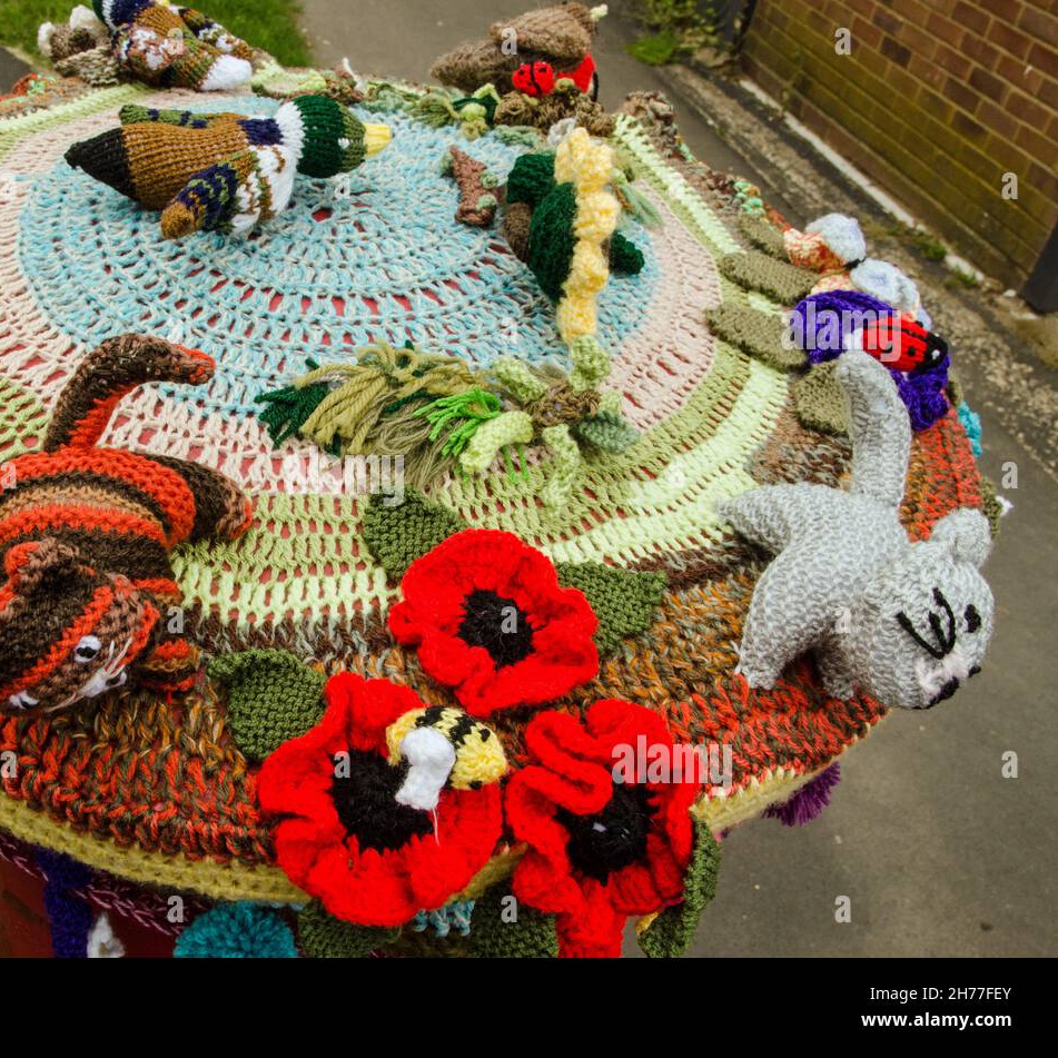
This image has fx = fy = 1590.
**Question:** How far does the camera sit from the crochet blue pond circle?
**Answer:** 0.678 m

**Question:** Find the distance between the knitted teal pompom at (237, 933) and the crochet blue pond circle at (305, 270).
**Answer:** 0.276 m

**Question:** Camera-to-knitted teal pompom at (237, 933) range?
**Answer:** 0.620 m

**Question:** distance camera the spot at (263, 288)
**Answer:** 0.670 m

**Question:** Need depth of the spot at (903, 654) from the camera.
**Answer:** 0.579 m

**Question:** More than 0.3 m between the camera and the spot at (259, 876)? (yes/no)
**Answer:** yes

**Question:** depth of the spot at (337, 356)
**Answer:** 0.653 m

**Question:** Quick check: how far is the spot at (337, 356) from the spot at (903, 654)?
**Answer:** 0.249 m

